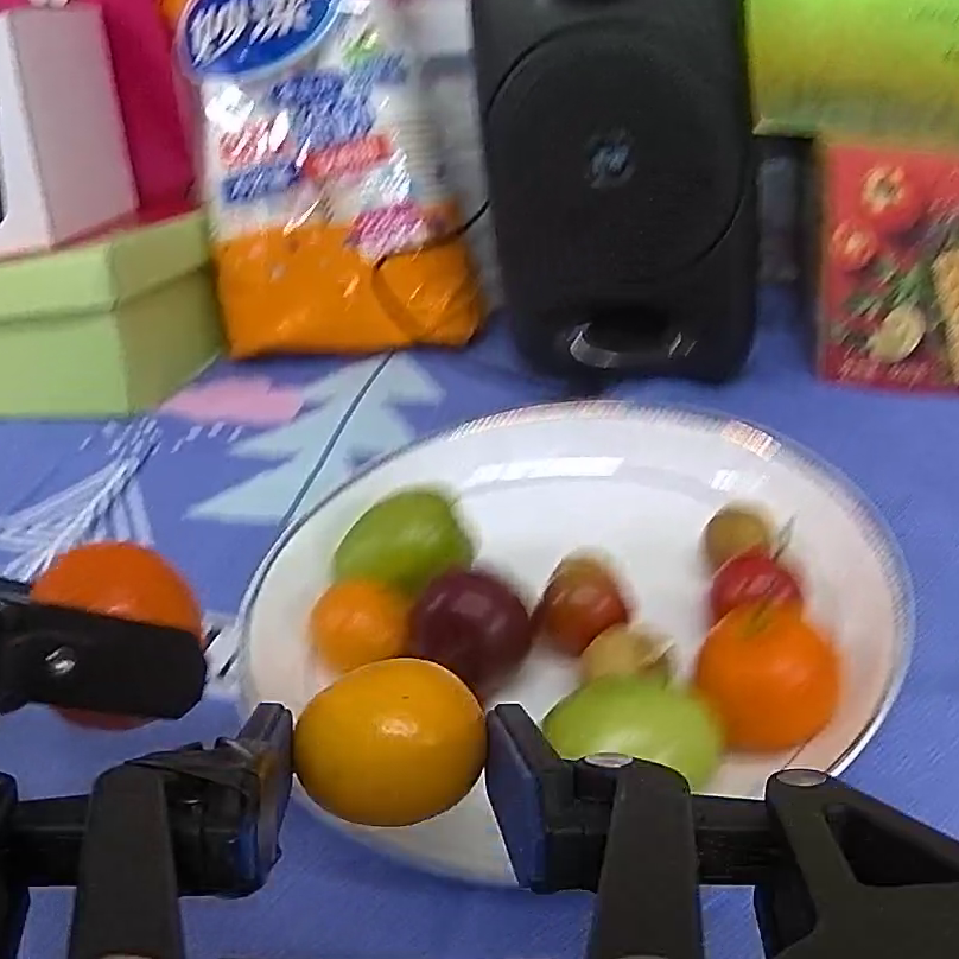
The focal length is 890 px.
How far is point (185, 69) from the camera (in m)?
0.429
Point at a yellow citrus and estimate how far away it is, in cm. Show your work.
Location: (393, 741)
Endpoints: (386, 659), (394, 828)
Span in the image = √((394 − 386)² + (828 − 659)²) = 169 px
Actual span ≈ 2.6 cm
Distance = focal length × actual span ÷ span in the image = 890 × 2.6 ÷ 169 = 13.7 cm
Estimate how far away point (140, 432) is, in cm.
43.3
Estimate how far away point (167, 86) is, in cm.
48.9
